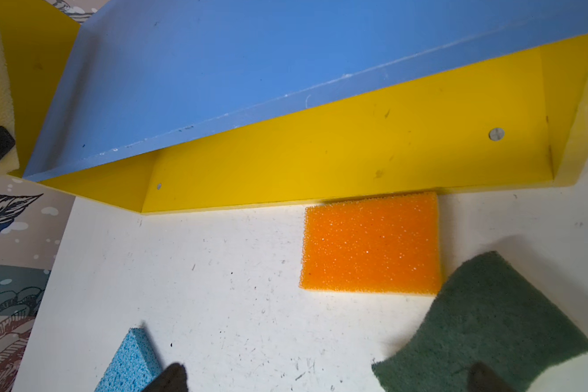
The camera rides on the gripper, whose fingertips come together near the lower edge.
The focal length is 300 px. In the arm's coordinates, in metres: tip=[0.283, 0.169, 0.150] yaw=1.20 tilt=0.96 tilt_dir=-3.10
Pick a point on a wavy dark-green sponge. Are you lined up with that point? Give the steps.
Wavy dark-green sponge: pixel (483, 337)
Spot straight below the gripper: (421, 359)
Gap right in the picture ~ 0.038 m
Gap up in the picture ~ 0.012 m
Picture right, in the arm's axes = (cos(yaw), sin(yaw)) = (cos(1.20), sin(1.20)) = (0.362, 0.932)
Picture up, in the arm's axes = (-sin(yaw), cos(yaw)) = (-0.932, 0.362)
Move = gap right * picture right + gap up * picture up = 0.038 * (0.362, 0.932) + 0.012 * (-0.932, 0.362) = (0.003, 0.040) m
Target = tip + move = (0.283, 0.169) + (0.003, 0.040) = (0.286, 0.209) m
Length of the move = sqrt(0.003**2 + 0.040**2) = 0.040 m
Lined up (within 0.02 m)? 0.040 >= 0.02, so no
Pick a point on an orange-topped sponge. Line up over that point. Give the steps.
Orange-topped sponge: pixel (371, 244)
Spot straight below the gripper: (421, 359)
Gap right in the picture ~ -0.029 m
Gap up in the picture ~ 0.075 m
Picture right, in the arm's axes = (cos(yaw), sin(yaw)) = (cos(1.20), sin(1.20)) = (0.362, 0.932)
Picture up, in the arm's axes = (-sin(yaw), cos(yaw)) = (-0.932, 0.362)
Move = gap right * picture right + gap up * picture up = -0.029 * (0.362, 0.932) + 0.075 * (-0.932, 0.362) = (-0.080, 0.000) m
Target = tip + move = (0.283, 0.169) + (-0.080, 0.000) = (0.203, 0.169) m
Length of the move = sqrt((-0.080)**2 + 0.000**2) = 0.080 m
Lined up to begin with (within 0.02 m)? 0.080 >= 0.02, so no
